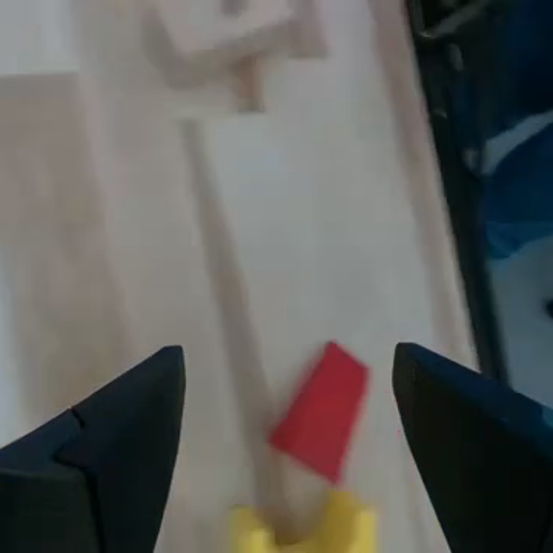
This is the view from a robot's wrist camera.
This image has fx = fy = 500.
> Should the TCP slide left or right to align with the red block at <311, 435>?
right
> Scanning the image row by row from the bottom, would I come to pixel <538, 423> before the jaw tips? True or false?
true
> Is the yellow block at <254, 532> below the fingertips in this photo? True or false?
true
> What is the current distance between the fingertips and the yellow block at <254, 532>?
approx. 5in
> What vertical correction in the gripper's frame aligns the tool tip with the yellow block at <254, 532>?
down by 5in
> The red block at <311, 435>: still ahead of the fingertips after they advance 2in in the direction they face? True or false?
true
